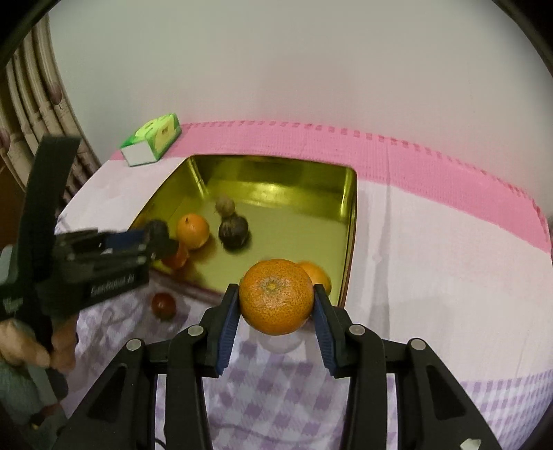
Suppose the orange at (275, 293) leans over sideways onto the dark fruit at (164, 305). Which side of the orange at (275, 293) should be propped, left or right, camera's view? left
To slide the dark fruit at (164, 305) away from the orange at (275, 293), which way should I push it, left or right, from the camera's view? left
